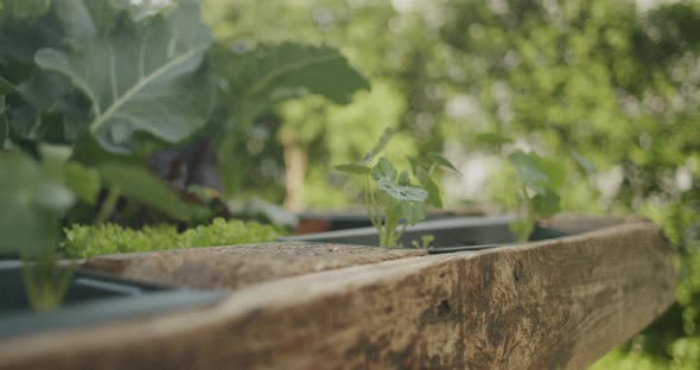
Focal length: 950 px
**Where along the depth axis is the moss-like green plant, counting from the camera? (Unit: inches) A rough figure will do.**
About 39 inches from the camera.

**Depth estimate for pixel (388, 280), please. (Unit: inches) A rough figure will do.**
Around 28 inches.

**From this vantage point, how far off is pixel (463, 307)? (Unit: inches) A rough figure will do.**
Roughly 31 inches from the viewpoint.

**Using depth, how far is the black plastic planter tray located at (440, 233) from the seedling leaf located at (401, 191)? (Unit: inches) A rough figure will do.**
I'd say 11 inches.

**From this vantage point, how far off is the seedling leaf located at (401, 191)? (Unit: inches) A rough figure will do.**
It's roughly 34 inches from the lens.

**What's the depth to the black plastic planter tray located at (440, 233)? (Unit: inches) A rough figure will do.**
The black plastic planter tray located at (440, 233) sits about 45 inches away.

